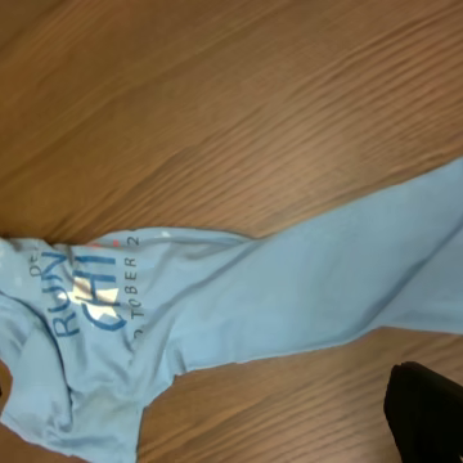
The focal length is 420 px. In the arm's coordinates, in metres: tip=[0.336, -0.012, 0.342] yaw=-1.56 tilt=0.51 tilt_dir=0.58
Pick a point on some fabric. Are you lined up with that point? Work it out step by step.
Fabric: at (108, 315)
Going straight down, the gripper lands at: (292, 265)
Gap right in the picture ≈ -0.207 m
Gap up in the picture ≈ -0.066 m
Picture right, in the arm's axes = (cos(yaw), sin(yaw)) = (cos(-1.56), sin(-1.56)) = (0.011, -1.000)
Picture up, in the arm's axes = (-sin(yaw), cos(yaw)) = (1.000, 0.011)
Move = gap right × picture right + gap up × picture up = -0.207 × (0.011, -1.000) + (-0.066) × (1.000, 0.011) = (-0.068, 0.206) m
Target = tip + move = (0.336, -0.012) + (-0.068, 0.206) = (0.268, 0.194) m
Distance to move = √((-0.068)² + 0.206²) = 0.217 m
Lined up (within 0.02 m)? 0.217 ≥ 0.02, so no
